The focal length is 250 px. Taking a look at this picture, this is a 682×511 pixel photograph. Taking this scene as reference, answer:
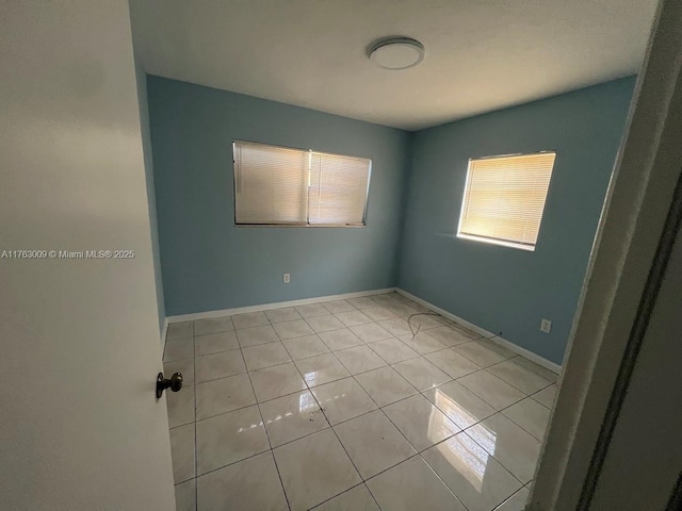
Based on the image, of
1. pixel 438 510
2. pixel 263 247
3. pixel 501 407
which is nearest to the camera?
pixel 438 510

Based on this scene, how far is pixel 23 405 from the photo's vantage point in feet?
0.89

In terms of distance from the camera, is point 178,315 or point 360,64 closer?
point 360,64

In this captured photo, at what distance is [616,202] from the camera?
31 cm

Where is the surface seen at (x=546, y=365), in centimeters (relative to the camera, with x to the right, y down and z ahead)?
(191, 103, 231)

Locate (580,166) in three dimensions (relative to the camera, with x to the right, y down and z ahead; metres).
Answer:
(1.95, -0.73, 2.03)

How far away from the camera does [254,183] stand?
2.79 meters

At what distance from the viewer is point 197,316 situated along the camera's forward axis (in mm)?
2793

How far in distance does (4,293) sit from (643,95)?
0.73 m

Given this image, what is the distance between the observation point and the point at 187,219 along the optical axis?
2.56 metres

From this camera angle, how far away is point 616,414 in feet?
1.04

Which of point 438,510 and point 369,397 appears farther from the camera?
point 369,397

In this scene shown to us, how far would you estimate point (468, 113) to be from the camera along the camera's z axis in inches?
107

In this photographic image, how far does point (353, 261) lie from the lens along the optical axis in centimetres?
362

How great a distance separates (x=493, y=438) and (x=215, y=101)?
3577mm

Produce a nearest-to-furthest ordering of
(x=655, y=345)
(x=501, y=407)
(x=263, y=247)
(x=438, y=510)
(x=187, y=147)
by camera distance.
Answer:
(x=655, y=345) → (x=438, y=510) → (x=501, y=407) → (x=187, y=147) → (x=263, y=247)

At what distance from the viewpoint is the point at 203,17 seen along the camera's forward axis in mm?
1484

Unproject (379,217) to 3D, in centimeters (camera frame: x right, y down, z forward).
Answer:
(58, -56, 367)

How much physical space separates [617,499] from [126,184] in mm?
985

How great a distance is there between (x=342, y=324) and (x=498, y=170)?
7.86ft

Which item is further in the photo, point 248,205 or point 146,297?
point 248,205

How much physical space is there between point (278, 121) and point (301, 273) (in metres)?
1.80

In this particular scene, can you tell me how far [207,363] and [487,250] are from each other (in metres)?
2.99
